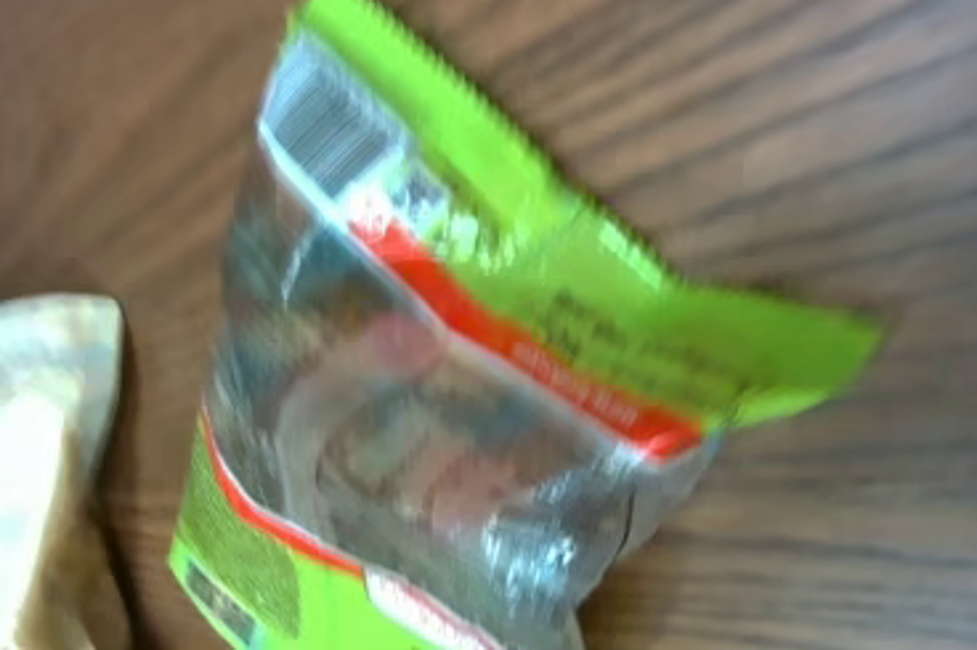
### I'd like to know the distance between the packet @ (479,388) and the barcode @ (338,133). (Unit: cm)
The estimated distance from the barcode @ (338,133) to the packet @ (479,388) is 6.0 centimetres.

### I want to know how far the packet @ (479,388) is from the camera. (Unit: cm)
From where the picture was taken, the packet @ (479,388) is about 16.8 centimetres away.

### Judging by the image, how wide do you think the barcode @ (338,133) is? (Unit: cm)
To fit around the barcode @ (338,133), the fingers should spread 2.1 centimetres.

